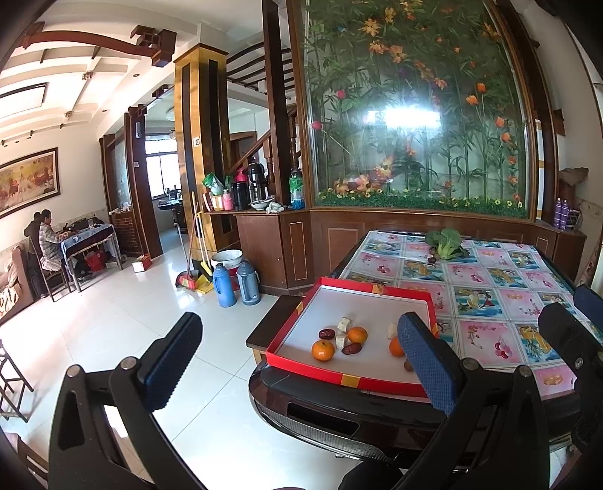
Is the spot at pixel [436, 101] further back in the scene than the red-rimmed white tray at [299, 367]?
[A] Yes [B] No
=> A
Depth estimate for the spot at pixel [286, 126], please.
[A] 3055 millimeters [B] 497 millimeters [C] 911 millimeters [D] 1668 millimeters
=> D
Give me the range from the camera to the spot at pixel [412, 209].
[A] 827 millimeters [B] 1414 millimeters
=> B
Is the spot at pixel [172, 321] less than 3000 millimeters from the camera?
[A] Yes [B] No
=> A
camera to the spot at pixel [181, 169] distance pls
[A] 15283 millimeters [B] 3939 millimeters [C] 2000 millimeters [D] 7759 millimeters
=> C
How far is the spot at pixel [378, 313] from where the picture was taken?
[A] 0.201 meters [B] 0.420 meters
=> B
